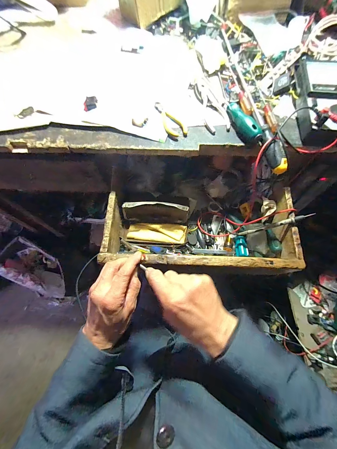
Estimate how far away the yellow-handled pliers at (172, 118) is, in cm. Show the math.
Edge pixels: (155, 102), (185, 137)
Physical size across the view ≈ 9.0 cm
Size in the image = √((185 - 155)² + (137 - 102)²) = 46 px
Focal length ≈ 200 px
Depth = focal length × physical size / size in the image = 200 × 9.0 / 46 = 39.1 cm
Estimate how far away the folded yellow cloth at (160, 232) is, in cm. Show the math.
Edge pixels: (127, 232), (186, 235)
Physical size across the view ≈ 14.7 cm
Size in the image = √((186 - 127)² + (235 - 232)²) = 59 px
Depth = focal length × physical size / size in the image = 200 × 14.7 / 59 = 49.8 cm
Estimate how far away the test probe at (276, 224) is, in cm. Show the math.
Edge pixels: (237, 235), (315, 214)
Physical size across the view ≈ 17.0 cm
Size in the image = √((315 - 237)² + (235 - 214)²) = 81 px
Depth = focal length × physical size / size in the image = 200 × 17.0 / 81 = 42.0 cm
